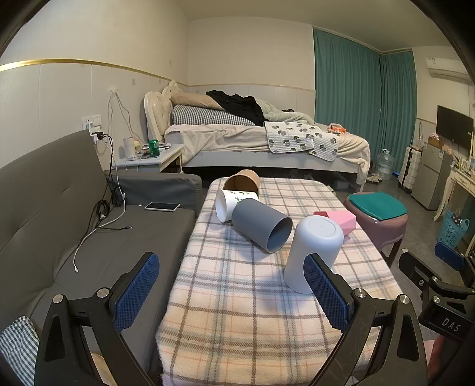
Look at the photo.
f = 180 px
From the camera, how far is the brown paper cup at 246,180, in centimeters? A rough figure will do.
~44cm.
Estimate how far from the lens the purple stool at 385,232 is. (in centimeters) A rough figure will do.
~46cm.
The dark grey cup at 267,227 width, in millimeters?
~66mm.
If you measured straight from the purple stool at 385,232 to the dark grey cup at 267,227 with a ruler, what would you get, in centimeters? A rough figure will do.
~50cm.
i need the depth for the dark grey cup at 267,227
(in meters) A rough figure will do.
~0.29m.
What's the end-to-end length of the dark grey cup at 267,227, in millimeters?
~117mm.
